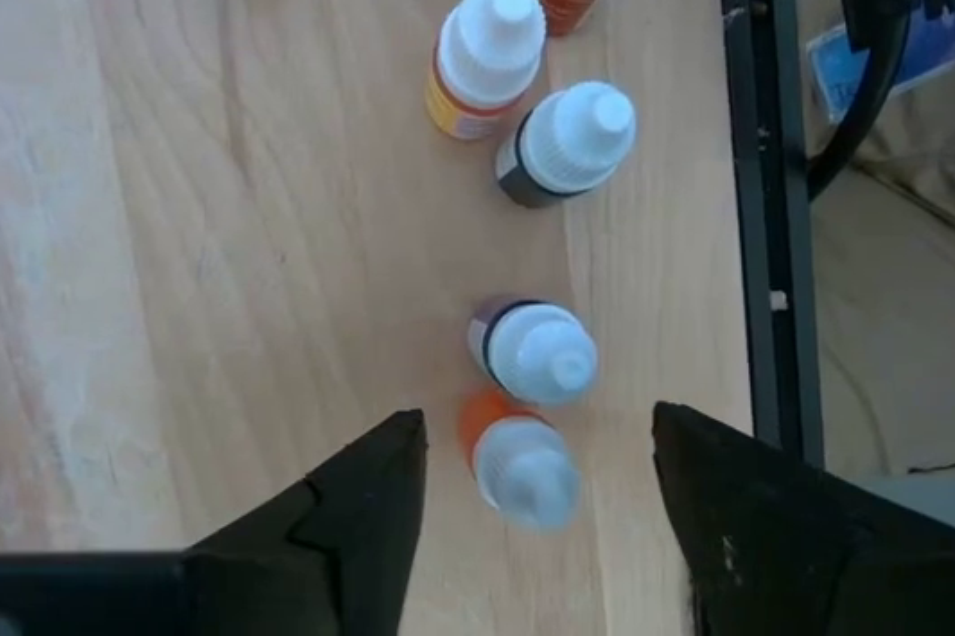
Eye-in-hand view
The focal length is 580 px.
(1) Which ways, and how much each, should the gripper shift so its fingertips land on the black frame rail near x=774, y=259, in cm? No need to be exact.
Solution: 6 centimetres right, 2 centimetres up and 5 centimetres forward in the hand's frame.
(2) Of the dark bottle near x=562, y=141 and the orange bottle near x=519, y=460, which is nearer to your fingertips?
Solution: That would be the orange bottle.
